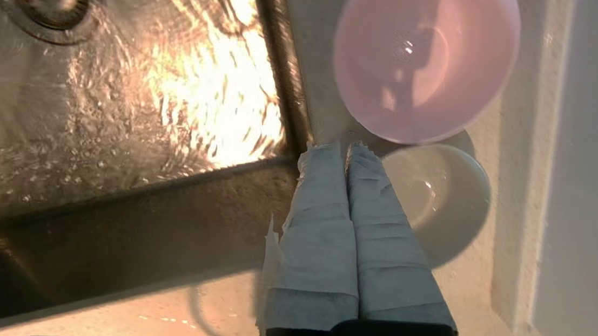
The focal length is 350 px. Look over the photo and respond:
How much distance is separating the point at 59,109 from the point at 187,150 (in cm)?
17.4

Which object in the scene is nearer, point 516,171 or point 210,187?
point 516,171

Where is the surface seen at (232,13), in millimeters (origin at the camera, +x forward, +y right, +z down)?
(443, -84, -195)

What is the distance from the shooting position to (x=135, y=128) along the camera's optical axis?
48.8 cm

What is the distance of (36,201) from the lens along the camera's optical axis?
513 mm

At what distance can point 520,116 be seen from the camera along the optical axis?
10.81 inches

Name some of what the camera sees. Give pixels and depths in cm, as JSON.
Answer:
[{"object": "pink cup", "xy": [425, 59], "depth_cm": 26.7}, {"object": "white bowl", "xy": [436, 194], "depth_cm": 31.3}]

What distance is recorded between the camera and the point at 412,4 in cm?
25.1

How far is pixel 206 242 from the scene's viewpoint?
400 mm

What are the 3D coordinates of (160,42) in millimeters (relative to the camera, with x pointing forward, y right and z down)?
(454, -177, -162)

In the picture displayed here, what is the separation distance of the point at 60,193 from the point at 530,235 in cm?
59.1

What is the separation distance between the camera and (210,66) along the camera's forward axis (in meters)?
0.47

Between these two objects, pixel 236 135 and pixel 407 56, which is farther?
pixel 236 135

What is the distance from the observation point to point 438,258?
30.4 centimetres

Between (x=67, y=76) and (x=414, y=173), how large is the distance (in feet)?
1.48

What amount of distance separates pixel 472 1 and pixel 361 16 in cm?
7.6

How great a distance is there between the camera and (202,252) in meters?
0.39

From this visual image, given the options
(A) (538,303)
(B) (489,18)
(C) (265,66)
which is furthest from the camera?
(C) (265,66)
